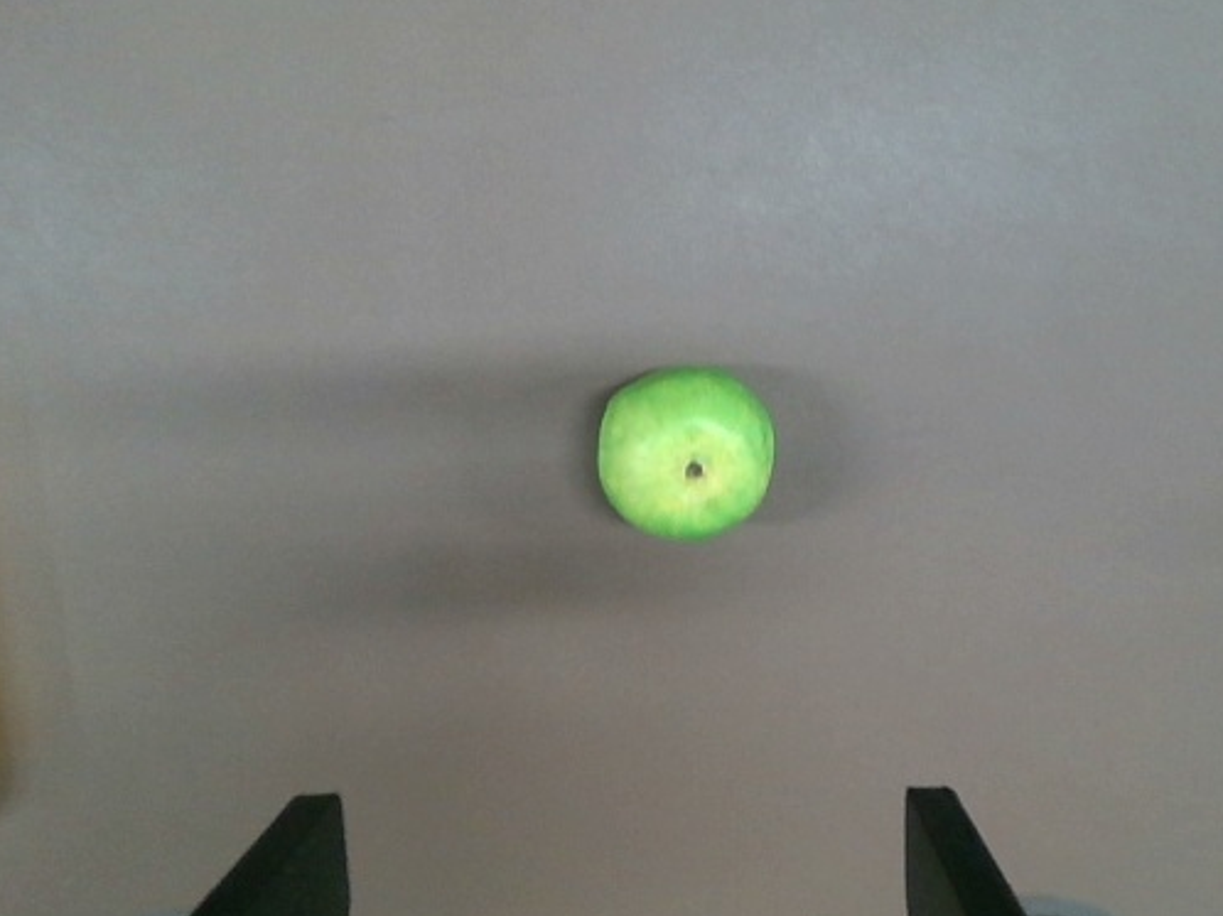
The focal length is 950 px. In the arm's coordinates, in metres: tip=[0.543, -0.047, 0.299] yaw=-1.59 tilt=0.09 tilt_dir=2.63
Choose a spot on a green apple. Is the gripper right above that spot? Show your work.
Green apple: at (686, 458)
Spot straight below the gripper: (680, 492)
Gap right in the image ~ 0.003 m
Gap up in the image ~ 0.014 m
Image right, in the arm's axes = (cos(yaw), sin(yaw)) = (cos(-1.59), sin(-1.59)) = (-0.019, -1.000)
Image up, in the arm's axes = (-sin(yaw), cos(yaw)) = (1.000, -0.019)
Move = gap right * image right + gap up * image up = 0.003 * (-0.019, -1.000) + 0.014 * (1.000, -0.019) = (0.014, -0.003) m
New position = tip + move = (0.543, -0.047) + (0.014, -0.003) = (0.557, -0.050) m
Length of the move = sqrt(0.014**2 + (-0.003)**2) = 0.014 m
Lined up (within 0.02 m)? 0.014 < 0.02, so yes
